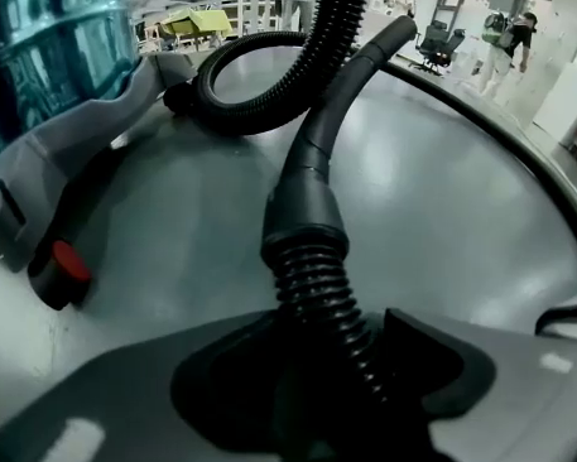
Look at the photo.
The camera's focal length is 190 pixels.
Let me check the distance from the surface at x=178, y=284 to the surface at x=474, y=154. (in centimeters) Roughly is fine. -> ~43 centimetres.
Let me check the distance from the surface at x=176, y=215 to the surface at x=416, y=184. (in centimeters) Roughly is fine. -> ~24 centimetres.
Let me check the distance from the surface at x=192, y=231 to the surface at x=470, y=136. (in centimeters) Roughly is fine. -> ~49 centimetres.
